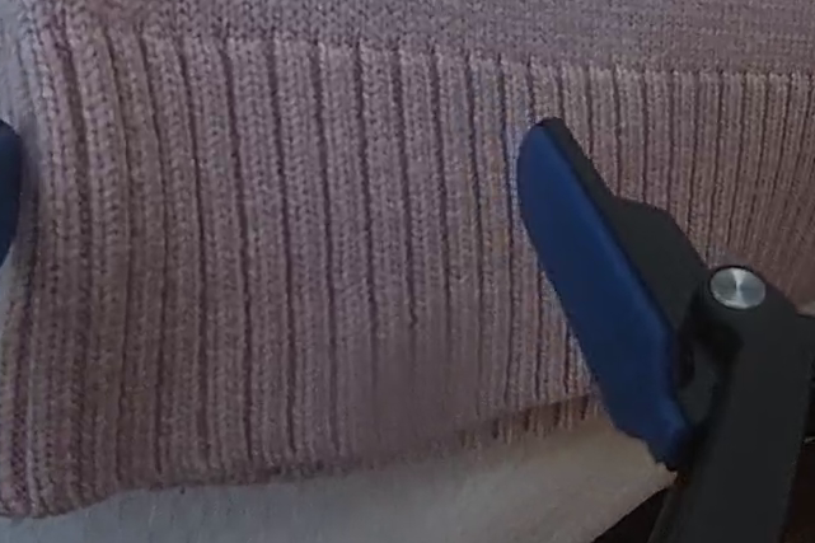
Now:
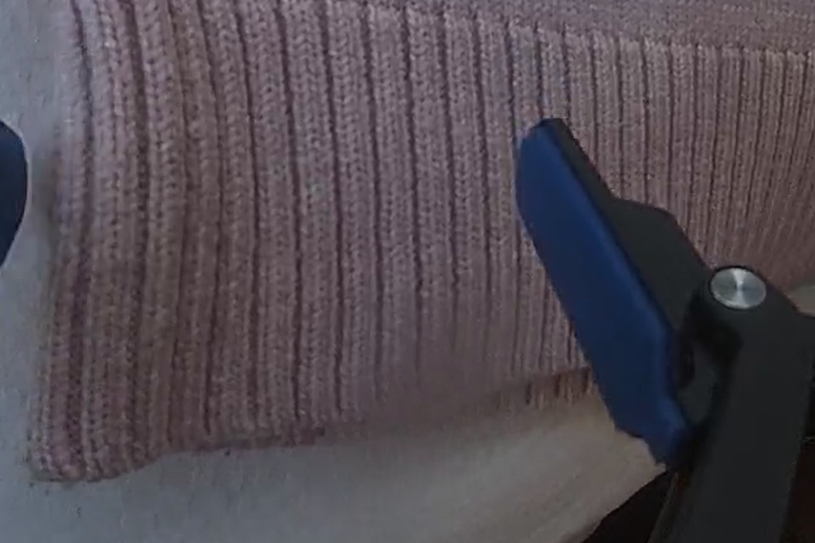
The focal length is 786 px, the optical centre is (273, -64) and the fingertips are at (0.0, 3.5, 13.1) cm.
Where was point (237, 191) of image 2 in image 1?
[182, 236]
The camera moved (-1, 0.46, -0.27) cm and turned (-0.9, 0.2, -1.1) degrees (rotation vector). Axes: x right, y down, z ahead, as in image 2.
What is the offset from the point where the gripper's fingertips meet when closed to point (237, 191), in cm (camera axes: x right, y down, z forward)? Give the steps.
In image 1: (182, 236)
Lens distortion: large, but it has little effect on this depth
Corrected for the turn = (182, 236) rotated by (0.9, -0.2, 1.1) degrees = (174, 220)
Parallax in x = 174 - 237 = -63 px
Pixels from centre = 174 - 273 = -99 px
Depth = (focal length × move right - pixels from centre × move ahead) / parallax = (786 × (-1) - (-99) × (-0.27)) / (-63) = (-786 - 26.73) / (-63) = -812.73 / (-63) = 12.9 cm
Right of the camera ≈ -0.6 cm
Down from the camera ≈ 4.4 cm
From the fingertips = (right, down, depth) - fingertips = (-0.6, 4.4, 12.9) - (0.0, 3.5, 13.1) = (-0.6, 0.9, -0.2) cm
Between the fingers? yes
